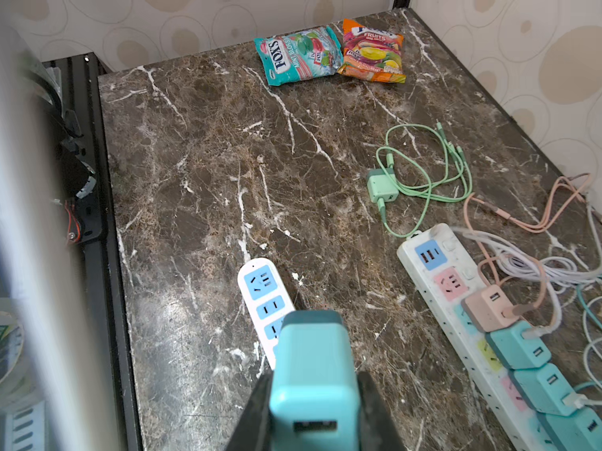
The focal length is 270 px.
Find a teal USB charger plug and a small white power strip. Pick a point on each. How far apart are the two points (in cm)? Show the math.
Teal USB charger plug: pixel (314, 402), depth ≈ 7.3 cm
Small white power strip: pixel (259, 280), depth ≈ 33.8 cm
Offset across the image ≈ 7.3 cm
Depth offset = 33.8 − 7.3 = 26.5 cm
Distance = √(offset across the image² + depth offset²) = √(7.3² + 26.5²) = 27.5 cm
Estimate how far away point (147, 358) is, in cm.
32.4
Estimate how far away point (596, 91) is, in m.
0.42
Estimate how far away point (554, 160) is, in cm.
50.1
